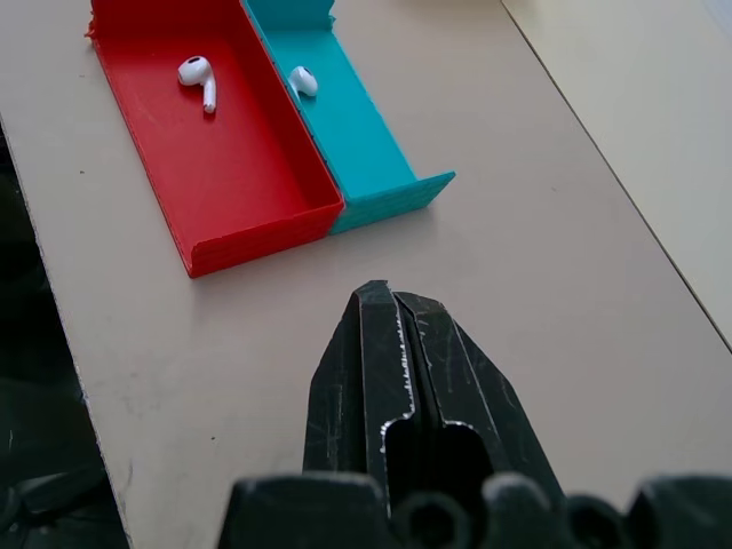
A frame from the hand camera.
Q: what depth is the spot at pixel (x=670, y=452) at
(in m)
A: approximately 0.268 m
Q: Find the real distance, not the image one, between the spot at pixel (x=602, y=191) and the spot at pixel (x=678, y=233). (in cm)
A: approximately 7.9 cm
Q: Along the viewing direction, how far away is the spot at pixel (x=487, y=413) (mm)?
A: approximately 62 mm
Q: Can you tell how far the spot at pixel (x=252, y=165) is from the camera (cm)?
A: approximately 23.8 cm
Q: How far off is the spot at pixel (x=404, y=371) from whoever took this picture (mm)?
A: approximately 66 mm
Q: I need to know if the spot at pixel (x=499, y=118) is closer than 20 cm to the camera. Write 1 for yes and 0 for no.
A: 0
